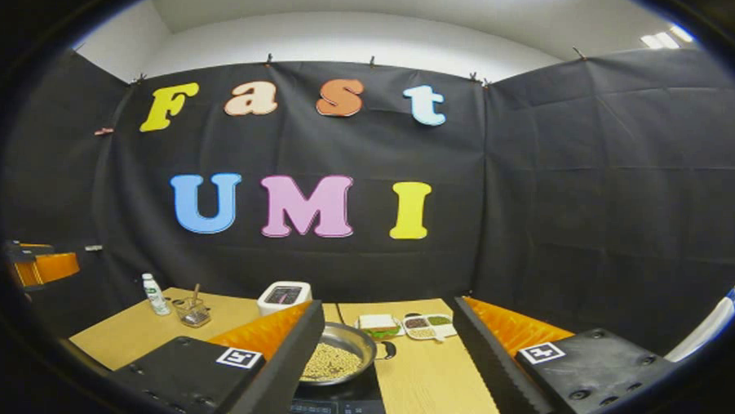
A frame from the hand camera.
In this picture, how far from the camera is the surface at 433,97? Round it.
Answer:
1.03 metres
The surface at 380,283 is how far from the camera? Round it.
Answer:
1.03 metres
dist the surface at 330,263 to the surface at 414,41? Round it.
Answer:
1.43 metres
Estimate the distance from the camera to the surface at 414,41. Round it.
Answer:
1.07 metres
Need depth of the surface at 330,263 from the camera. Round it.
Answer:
1.03 metres
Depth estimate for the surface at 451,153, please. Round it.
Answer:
1.04 metres
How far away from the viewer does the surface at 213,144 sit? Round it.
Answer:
0.94 metres
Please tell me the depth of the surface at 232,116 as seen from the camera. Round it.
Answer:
0.97 metres
